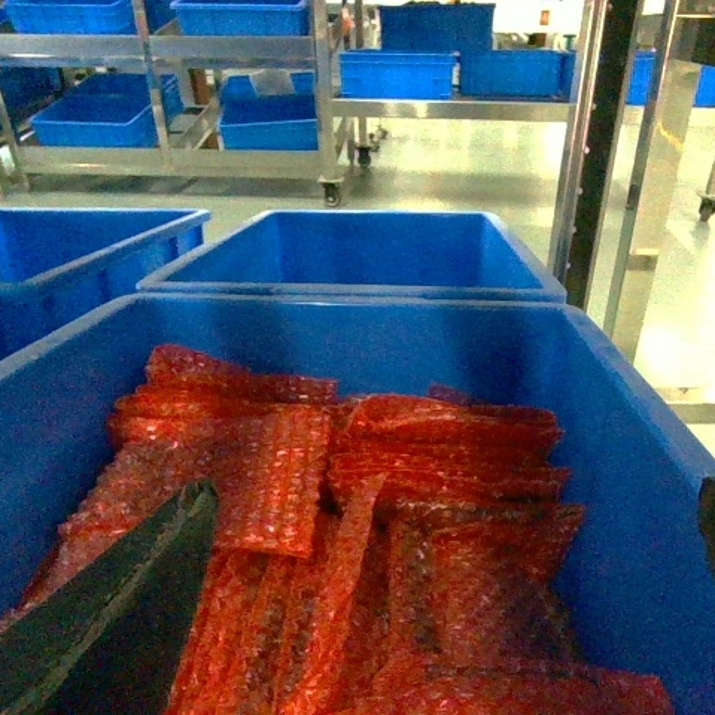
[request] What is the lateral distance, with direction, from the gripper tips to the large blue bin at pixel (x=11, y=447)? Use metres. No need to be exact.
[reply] left 0.22 metres
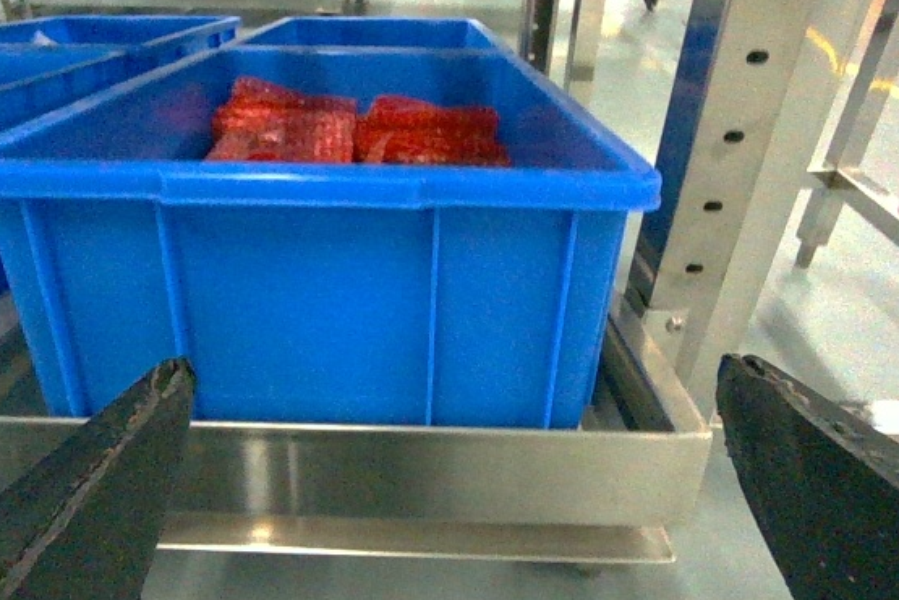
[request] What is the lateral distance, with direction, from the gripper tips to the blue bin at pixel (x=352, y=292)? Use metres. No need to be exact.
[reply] left 0.03 metres
